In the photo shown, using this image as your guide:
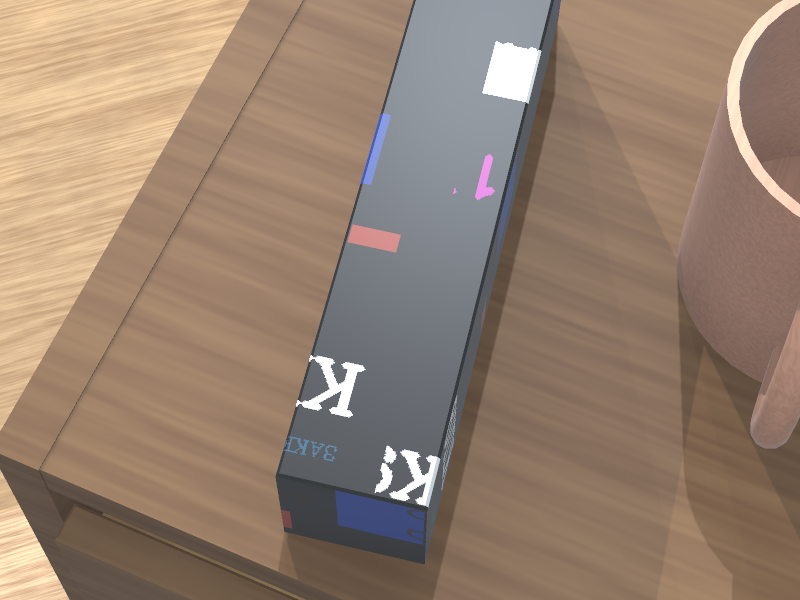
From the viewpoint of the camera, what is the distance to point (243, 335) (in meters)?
0.520

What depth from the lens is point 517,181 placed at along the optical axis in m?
0.536

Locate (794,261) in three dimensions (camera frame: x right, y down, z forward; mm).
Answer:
(98, -10, 453)

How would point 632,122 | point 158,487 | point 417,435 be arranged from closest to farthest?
point 417,435
point 158,487
point 632,122

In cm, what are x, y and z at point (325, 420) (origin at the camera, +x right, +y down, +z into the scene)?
(-1.9, 3.0, 46.2)

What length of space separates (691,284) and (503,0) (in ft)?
0.317

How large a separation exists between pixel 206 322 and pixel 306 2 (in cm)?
11.4

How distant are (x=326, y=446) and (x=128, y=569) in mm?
84

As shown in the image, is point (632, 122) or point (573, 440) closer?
point (573, 440)

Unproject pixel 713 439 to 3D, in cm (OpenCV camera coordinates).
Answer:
(8.7, 3.9, 50.6)

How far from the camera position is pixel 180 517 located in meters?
0.496

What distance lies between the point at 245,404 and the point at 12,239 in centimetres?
171.6

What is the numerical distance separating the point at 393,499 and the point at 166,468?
0.080m

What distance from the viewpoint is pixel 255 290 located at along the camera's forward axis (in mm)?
526

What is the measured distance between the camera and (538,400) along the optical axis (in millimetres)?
511

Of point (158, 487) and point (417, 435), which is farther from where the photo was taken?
point (158, 487)

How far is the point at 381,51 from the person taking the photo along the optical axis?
0.563m

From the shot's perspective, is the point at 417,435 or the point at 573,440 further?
the point at 573,440

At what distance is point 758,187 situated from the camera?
1.454 ft

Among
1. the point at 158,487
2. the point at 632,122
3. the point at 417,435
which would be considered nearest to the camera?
the point at 417,435

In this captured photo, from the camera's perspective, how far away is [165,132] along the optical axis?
7.346ft

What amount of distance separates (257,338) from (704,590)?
0.143 metres

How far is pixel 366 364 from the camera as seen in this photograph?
0.469 m
